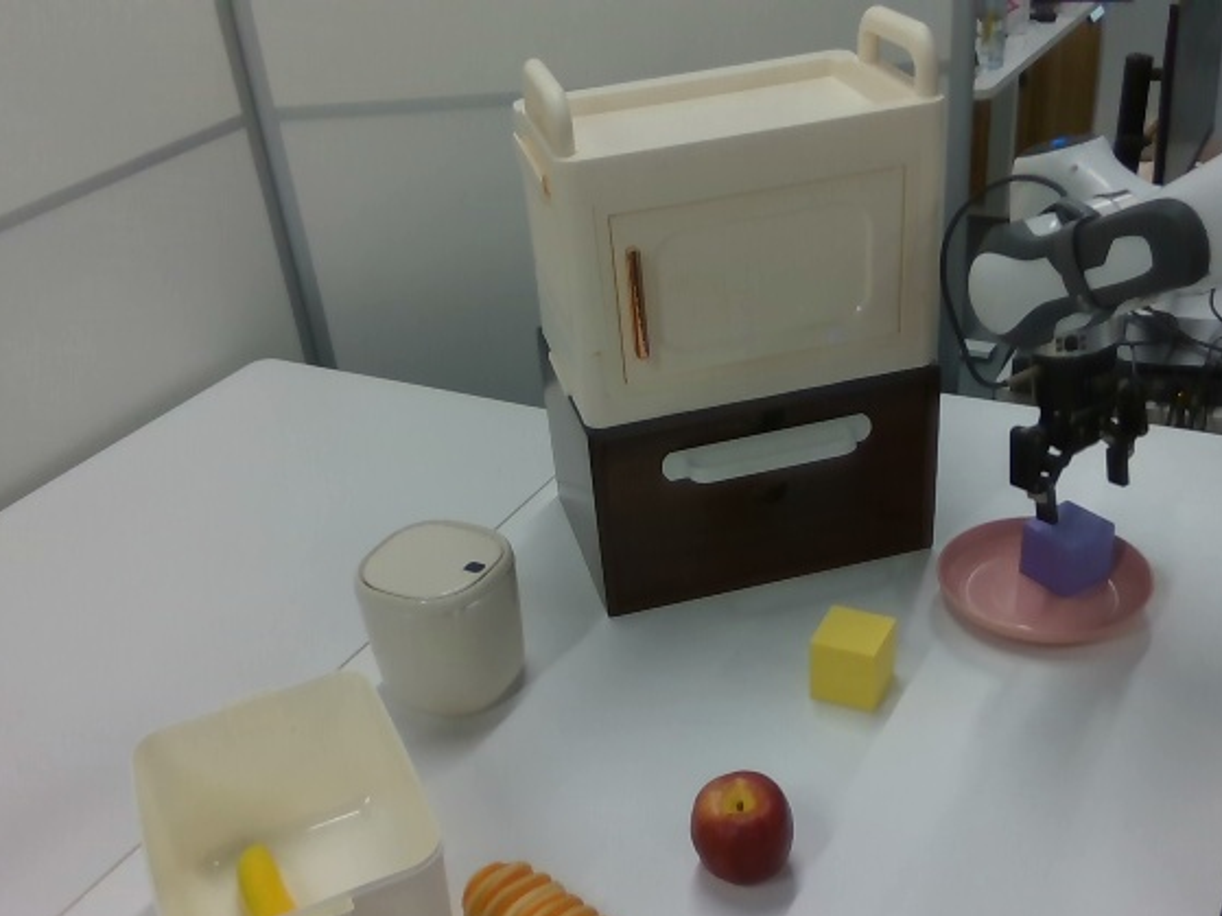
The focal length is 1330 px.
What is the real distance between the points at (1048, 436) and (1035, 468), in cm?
4.1
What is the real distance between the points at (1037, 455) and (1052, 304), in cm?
24.2
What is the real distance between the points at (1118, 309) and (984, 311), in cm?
10.5
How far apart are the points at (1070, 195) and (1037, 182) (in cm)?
3.0
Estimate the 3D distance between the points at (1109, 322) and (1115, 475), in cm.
19.2
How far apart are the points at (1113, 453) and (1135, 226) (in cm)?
42.4
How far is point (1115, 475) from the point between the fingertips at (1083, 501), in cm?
4.5
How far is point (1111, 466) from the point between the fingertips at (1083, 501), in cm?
4.8
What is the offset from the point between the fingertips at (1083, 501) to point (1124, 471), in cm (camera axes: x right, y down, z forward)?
3.9, -2.9, -0.2
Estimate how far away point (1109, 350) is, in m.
1.19
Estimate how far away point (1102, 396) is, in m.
1.20
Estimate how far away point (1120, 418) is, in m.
1.28
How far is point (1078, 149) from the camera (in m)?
1.10
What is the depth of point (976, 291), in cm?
107.0
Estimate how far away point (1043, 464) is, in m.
1.25
